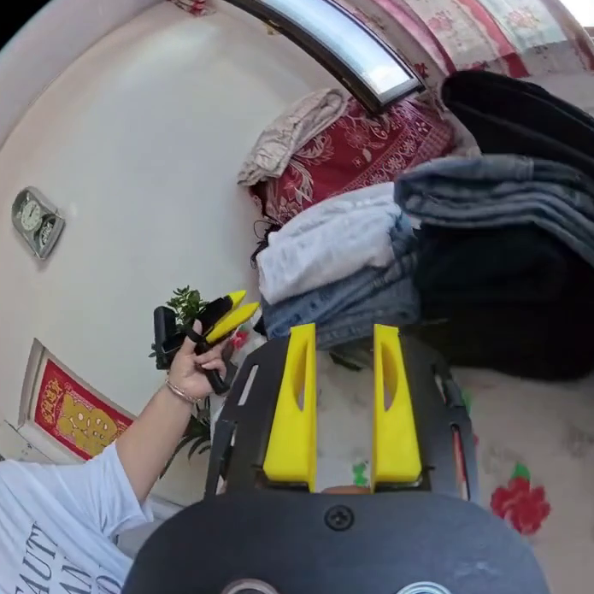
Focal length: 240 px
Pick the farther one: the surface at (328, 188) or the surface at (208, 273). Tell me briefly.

Probably the surface at (208, 273).

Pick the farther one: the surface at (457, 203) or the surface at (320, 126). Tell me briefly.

Probably the surface at (320, 126).

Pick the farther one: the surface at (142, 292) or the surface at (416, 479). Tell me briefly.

Probably the surface at (142, 292).

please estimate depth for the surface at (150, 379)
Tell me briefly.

119 centimetres or so.

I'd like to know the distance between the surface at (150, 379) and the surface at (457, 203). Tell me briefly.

It's about 149 centimetres.

